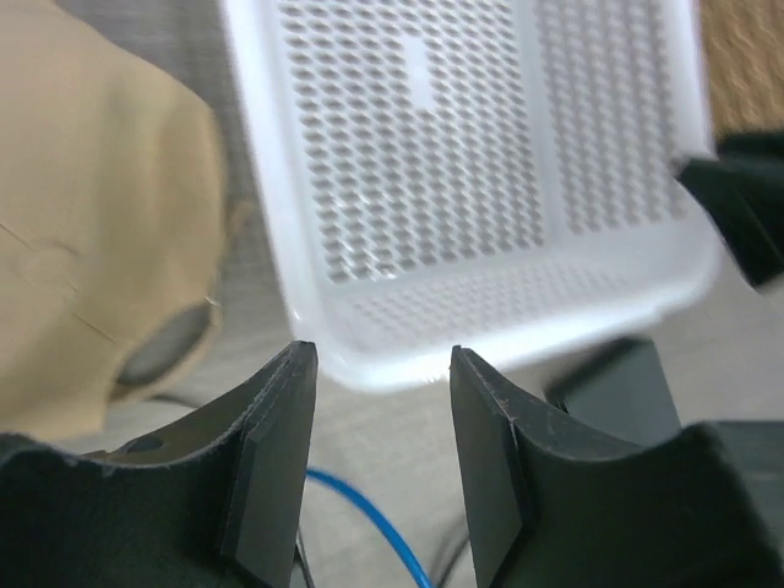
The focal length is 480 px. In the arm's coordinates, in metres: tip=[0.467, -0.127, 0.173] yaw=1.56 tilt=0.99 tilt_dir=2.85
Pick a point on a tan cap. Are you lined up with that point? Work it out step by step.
Tan cap: pixel (98, 221)
Where the gripper would land, going straight down: (339, 348)
Gap right in the picture ≈ -0.087 m
Gap up in the picture ≈ 0.046 m
Picture right, in the arm's axes = (cos(yaw), sin(yaw)) = (cos(1.56), sin(1.56)) = (0.011, 1.000)
Picture up, in the arm's axes = (-sin(yaw), cos(yaw)) = (-1.000, 0.011)
Move = gap right · picture right + gap up · picture up = -0.087 · (0.011, 1.000) + 0.046 · (-1.000, 0.011) = (-0.047, -0.086) m
New position = tip + move = (0.467, -0.127) + (-0.047, -0.086) = (0.420, -0.213) m
Length of the move = √((-0.047)² + (-0.086)²) = 0.098 m
Lined up (within 0.02 m)? 0.098 ≥ 0.02, so no
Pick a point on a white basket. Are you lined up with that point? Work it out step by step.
White basket: pixel (404, 184)
Where the gripper would land, going straight down: (339, 348)
Gap right in the picture ≈ 0.072 m
Gap up in the picture ≈ 0.100 m
Picture right, in the arm's axes = (cos(yaw), sin(yaw)) = (cos(1.56), sin(1.56)) = (0.011, 1.000)
Picture up, in the arm's axes = (-sin(yaw), cos(yaw)) = (-1.000, 0.011)
Move = gap right · picture right + gap up · picture up = 0.072 · (0.011, 1.000) + 0.100 · (-1.000, 0.011) = (-0.099, 0.073) m
New position = tip + move = (0.467, -0.127) + (-0.099, 0.073) = (0.368, -0.054) m
Length of the move = √((-0.099)² + 0.073²) = 0.123 m
Lined up (within 0.02 m)? 0.123 ≥ 0.02, so no
